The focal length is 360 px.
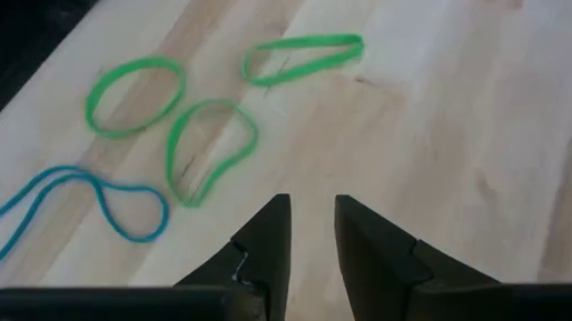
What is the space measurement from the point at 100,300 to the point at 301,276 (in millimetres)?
153

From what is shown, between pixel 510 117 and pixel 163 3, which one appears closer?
pixel 510 117

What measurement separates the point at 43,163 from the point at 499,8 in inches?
11.86

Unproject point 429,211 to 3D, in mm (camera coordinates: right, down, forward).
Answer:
(74, 26, 187)

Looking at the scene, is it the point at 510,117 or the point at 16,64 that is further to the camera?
the point at 16,64

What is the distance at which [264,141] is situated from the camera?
208 millimetres

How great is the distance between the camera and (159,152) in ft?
0.692

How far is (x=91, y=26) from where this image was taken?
25.2 cm

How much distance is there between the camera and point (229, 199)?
0.647 feet

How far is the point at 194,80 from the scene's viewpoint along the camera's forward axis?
8.98 inches

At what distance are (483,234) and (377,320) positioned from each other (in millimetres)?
133

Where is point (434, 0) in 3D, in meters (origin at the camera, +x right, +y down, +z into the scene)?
(0.099, -0.107, 0.238)

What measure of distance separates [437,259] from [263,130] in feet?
0.506

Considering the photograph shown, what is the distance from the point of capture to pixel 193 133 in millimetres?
214

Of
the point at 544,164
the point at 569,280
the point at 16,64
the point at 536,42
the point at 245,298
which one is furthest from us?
the point at 16,64

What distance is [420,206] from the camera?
18.8 centimetres

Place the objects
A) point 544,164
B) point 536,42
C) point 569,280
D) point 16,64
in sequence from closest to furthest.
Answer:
point 569,280 → point 544,164 → point 536,42 → point 16,64

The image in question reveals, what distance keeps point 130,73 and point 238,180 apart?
0.348 ft

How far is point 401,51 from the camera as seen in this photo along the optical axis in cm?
22.5

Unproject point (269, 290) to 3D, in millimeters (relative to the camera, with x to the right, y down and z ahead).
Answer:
(-3, 22, 61)

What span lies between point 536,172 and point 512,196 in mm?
20

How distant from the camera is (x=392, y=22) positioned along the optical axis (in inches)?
9.21

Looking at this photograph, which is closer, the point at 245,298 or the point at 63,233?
the point at 245,298
